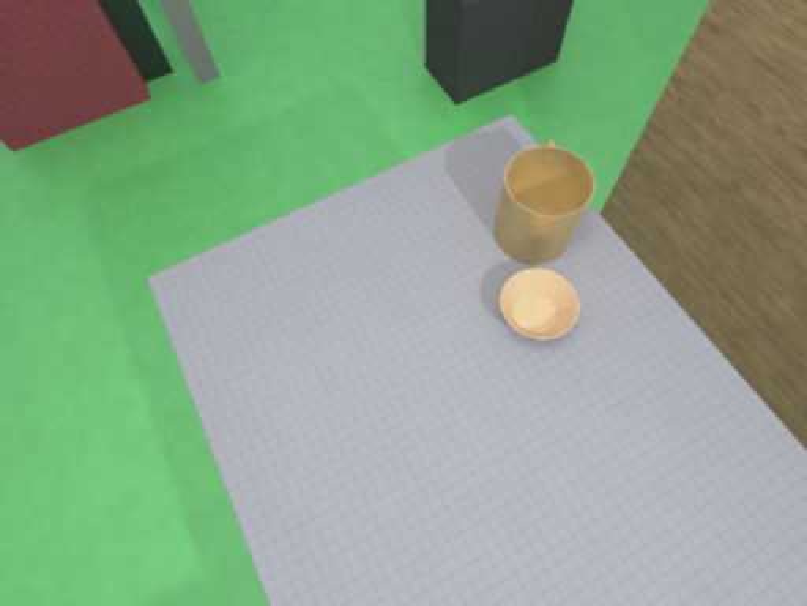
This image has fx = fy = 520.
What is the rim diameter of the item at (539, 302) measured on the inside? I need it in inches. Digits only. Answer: 3.3
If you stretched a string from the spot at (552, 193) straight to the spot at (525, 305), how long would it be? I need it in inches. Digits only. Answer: 6.0
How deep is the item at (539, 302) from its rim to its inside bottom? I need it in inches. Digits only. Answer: 1.1
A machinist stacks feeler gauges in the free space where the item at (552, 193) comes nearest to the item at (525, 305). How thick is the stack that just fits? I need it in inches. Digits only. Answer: 1.0
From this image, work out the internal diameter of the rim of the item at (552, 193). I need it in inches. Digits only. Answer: 3.7
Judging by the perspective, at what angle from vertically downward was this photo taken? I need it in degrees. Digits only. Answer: 26
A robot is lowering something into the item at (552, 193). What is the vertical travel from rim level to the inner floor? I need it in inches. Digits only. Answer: 3.6
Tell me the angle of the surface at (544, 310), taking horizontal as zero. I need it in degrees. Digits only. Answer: 1
